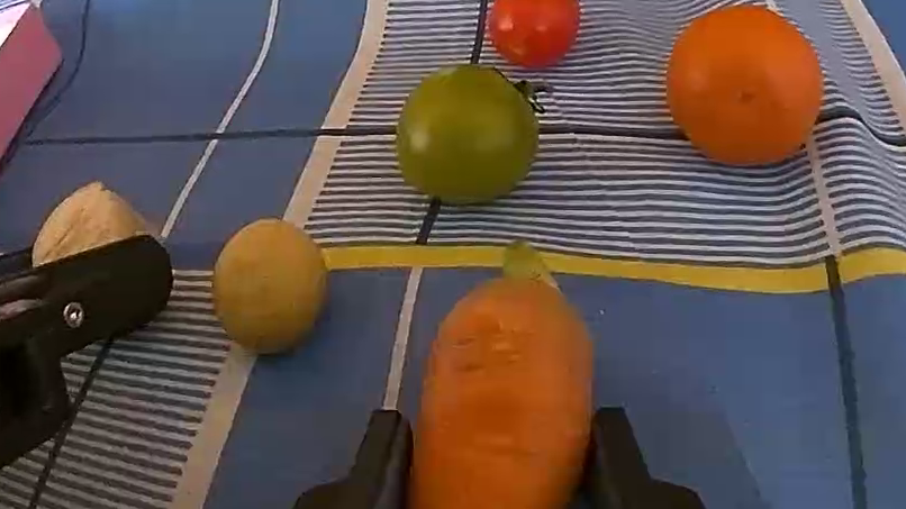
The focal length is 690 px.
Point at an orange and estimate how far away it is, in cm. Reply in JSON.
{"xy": [745, 81], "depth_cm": 14.6}
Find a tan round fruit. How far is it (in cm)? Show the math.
Location: (271, 269)
Endpoints: (269, 219), (269, 352)
Size in pixels = 352 - 219 = 133 px
Actual size ≈ 2.9 cm
Distance from the camera = focal length · actual size / size in pixels = 690 · 2.9 / 133 = 15.0 cm
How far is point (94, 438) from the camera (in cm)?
13.6
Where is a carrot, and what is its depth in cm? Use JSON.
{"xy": [508, 375], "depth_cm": 10.7}
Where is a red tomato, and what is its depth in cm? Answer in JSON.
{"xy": [533, 20], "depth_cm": 18.8}
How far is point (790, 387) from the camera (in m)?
0.125
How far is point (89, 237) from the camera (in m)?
0.148
